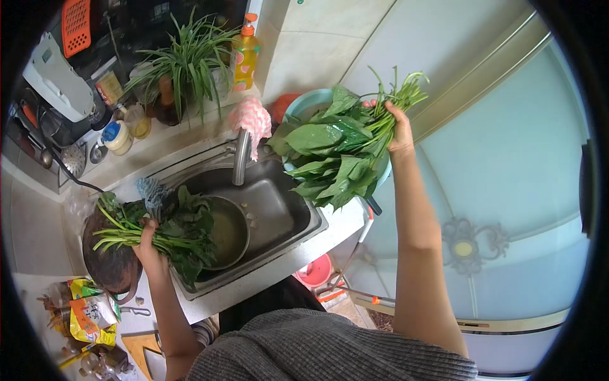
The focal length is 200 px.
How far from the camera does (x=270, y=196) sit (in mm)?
872

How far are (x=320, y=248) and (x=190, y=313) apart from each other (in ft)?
1.718

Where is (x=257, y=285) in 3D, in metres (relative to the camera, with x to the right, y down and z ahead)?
(-0.130, 0.316, 0.576)

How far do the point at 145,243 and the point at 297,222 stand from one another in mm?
648

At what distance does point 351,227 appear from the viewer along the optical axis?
73.8cm

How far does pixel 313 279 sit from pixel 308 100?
3.897 feet

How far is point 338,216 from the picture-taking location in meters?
0.744

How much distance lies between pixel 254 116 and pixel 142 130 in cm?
38.1

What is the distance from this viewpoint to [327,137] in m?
0.350

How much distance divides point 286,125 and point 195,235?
1.060 feet

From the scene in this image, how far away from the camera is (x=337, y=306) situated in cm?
130.1

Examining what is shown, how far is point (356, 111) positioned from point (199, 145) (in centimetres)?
52.8

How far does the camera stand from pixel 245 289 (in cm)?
55.9

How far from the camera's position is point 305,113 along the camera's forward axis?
20.80 inches

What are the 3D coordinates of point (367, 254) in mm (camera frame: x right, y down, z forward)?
(387, 360, 979)

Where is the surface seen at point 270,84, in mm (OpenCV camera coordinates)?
(-82, -320, 532)

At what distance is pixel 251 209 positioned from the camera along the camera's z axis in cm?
84.5

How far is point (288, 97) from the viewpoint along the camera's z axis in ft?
2.107
